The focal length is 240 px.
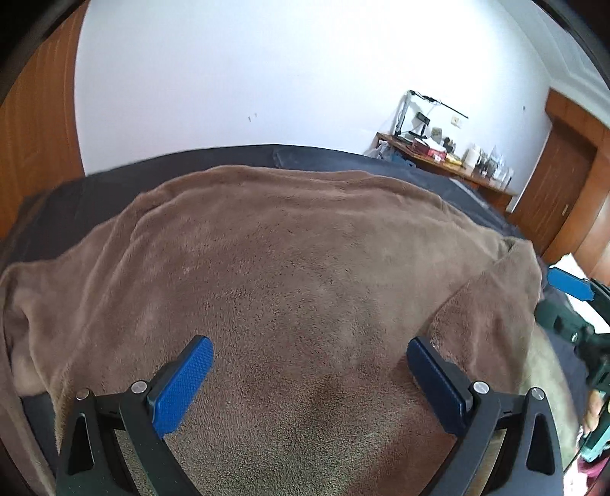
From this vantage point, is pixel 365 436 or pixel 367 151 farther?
pixel 367 151

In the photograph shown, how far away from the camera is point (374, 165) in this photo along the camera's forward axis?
1.521 ft

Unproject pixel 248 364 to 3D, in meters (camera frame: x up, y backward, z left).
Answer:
(-0.059, -0.128, 0.035)

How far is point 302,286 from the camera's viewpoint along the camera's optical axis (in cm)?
17.6

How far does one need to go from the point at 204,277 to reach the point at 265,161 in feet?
0.916

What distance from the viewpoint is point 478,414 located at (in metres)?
0.047

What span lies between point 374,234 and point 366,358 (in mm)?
138

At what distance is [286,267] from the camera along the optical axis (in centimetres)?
18.6

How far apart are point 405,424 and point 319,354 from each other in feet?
0.242

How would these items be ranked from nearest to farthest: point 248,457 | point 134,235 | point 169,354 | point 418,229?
point 248,457 → point 169,354 → point 134,235 → point 418,229

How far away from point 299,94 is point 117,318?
1.518 meters

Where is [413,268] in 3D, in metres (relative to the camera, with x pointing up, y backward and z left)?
(-0.003, -0.215, -0.104)

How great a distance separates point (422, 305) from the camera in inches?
7.30

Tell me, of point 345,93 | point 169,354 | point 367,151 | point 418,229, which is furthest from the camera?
point 367,151

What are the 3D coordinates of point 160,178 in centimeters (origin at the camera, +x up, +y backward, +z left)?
(13.6, -29.6, 23.1)

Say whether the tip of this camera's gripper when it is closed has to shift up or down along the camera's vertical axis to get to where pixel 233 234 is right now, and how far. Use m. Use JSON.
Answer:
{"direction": "up", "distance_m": 0.063}

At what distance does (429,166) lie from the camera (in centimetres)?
133.7

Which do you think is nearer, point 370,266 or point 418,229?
point 370,266

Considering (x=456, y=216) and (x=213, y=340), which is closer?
(x=213, y=340)

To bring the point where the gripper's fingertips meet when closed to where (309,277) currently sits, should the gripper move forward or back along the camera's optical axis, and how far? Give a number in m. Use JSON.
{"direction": "forward", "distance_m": 0.052}

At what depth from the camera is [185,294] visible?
0.151 m

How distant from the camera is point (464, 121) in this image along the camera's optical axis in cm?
147.2

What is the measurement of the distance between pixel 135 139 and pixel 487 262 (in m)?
1.747

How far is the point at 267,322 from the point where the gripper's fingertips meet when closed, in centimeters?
3.3

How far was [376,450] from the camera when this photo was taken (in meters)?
0.099

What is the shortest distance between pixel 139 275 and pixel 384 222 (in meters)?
0.258

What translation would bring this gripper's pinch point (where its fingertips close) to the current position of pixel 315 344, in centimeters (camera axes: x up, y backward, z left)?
(-1.6, -1.5, -0.5)
